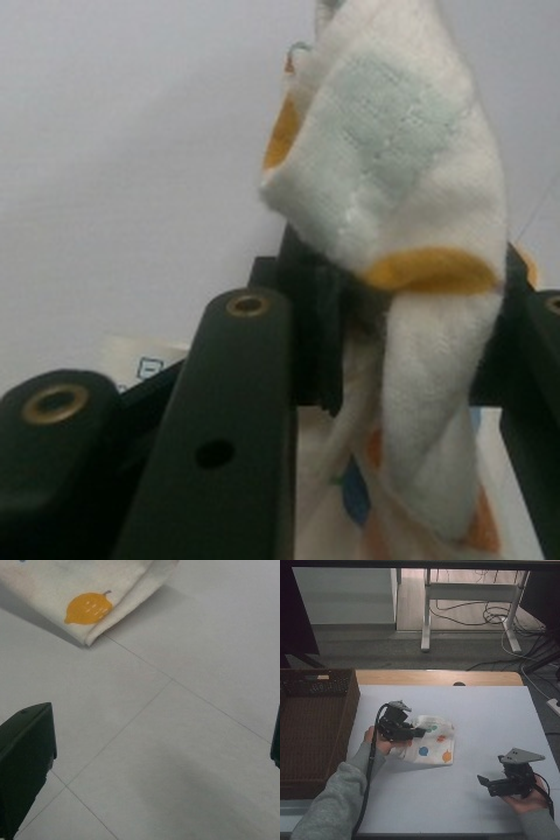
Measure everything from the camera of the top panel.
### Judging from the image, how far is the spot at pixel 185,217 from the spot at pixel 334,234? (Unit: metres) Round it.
0.12

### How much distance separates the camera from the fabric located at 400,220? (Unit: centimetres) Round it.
8

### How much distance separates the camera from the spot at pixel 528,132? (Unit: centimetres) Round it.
24

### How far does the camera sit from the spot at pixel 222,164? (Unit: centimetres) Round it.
20

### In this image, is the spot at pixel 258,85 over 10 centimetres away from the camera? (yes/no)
Yes

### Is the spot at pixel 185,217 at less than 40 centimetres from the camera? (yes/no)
Yes

